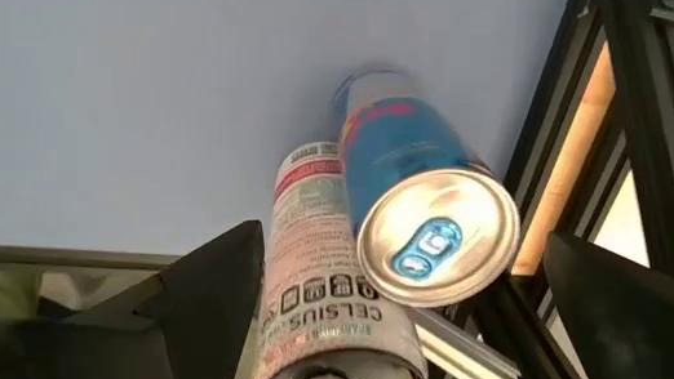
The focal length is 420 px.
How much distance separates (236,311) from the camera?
90 mm

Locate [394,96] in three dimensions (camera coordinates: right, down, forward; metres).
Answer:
(0.025, -0.040, 0.178)

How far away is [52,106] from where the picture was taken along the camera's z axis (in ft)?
0.78

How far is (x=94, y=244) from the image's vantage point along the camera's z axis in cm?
28.5

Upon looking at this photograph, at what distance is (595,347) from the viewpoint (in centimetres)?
8.3

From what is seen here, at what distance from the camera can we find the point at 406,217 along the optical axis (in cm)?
12.5

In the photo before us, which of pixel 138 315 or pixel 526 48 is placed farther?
pixel 526 48

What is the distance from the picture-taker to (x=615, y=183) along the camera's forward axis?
25.5 cm

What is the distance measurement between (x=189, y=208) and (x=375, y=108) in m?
0.16

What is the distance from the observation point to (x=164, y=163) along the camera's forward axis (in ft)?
0.85

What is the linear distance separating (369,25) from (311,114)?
6.0 centimetres

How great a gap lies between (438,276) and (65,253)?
10.17 inches

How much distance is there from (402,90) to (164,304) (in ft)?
0.49

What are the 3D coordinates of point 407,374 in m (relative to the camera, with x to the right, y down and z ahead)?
(0.022, 0.056, 0.128)

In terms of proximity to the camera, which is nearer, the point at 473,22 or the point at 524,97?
the point at 473,22

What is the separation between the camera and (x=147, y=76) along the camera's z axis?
0.23 meters

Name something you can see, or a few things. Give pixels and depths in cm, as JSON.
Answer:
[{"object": "black rail", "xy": [625, 59], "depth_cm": 17.0}]

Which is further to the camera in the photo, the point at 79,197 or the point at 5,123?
the point at 79,197
